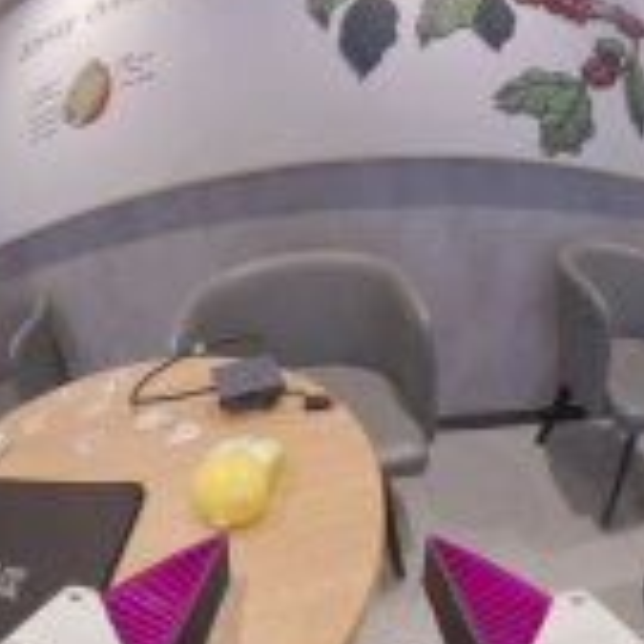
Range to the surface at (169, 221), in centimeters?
Roughly 137.7 cm
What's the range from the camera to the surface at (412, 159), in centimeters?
Roughly 124.8 cm
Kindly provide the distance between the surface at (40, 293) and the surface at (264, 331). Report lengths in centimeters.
Roughly 110.6 cm
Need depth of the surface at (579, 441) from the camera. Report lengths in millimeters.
Roughly 1444 mm
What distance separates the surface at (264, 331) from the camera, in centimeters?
Roughly 120.0 cm
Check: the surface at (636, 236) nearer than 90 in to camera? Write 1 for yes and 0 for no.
1
